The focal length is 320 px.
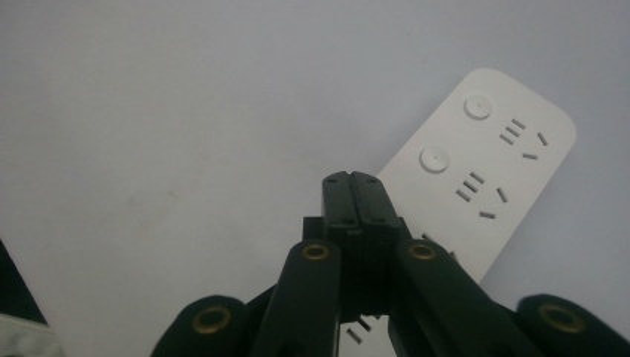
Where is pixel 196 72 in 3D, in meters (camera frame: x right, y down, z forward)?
(-0.081, -0.073, 0.222)

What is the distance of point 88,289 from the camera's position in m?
0.171

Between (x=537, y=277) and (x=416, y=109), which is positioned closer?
(x=537, y=277)

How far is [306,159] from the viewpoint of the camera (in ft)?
0.653

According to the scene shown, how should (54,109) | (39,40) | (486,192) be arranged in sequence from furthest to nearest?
(39,40) > (54,109) > (486,192)

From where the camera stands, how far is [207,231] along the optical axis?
18.3cm

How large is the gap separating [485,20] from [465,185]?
156mm

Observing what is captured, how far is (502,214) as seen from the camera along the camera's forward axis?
0.154 metres

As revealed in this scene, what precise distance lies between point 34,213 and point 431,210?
0.219 meters

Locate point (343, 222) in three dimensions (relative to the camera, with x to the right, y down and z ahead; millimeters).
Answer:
(7, 10, 76)

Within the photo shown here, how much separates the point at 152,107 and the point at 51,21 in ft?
0.376

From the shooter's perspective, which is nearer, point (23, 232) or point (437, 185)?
point (437, 185)

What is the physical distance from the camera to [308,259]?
2.68 inches

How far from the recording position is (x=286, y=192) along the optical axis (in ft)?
0.629

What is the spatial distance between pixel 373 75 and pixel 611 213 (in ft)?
0.544

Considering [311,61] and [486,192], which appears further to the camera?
[311,61]

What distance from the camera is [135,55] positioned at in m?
0.226

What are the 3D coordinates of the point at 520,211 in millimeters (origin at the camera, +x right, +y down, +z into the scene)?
(99, 16, 154)

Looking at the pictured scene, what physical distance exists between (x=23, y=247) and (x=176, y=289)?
3.55 inches

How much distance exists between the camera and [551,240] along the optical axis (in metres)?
0.183

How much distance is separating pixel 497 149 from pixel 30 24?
32.5 cm

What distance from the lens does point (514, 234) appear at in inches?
7.26

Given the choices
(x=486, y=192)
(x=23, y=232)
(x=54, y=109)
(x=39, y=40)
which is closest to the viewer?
(x=486, y=192)
